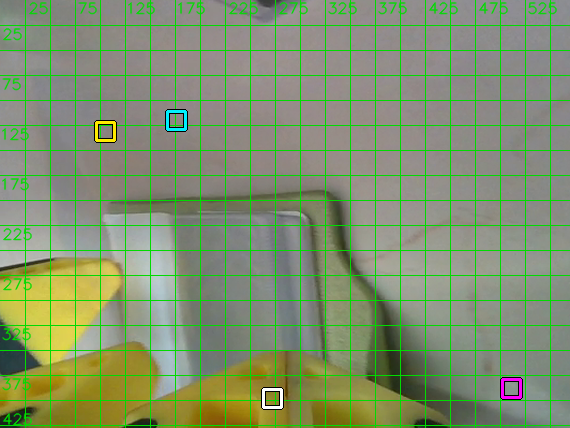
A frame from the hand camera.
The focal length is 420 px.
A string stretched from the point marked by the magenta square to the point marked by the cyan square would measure 0.147 m.
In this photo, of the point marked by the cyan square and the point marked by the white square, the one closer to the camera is the point marked by the white square.
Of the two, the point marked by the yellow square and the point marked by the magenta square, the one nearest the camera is the point marked by the magenta square.
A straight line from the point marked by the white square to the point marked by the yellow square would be 0.194 m long.
